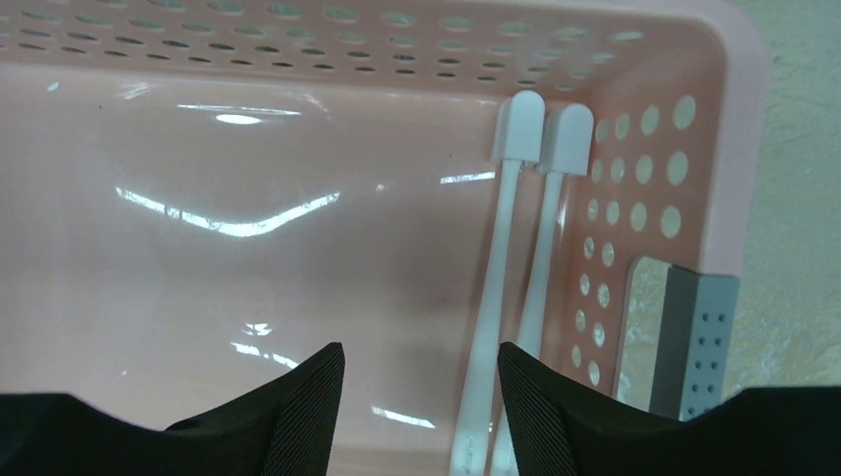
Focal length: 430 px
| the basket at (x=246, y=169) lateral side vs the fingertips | Left. |
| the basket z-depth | 18.1 cm. |
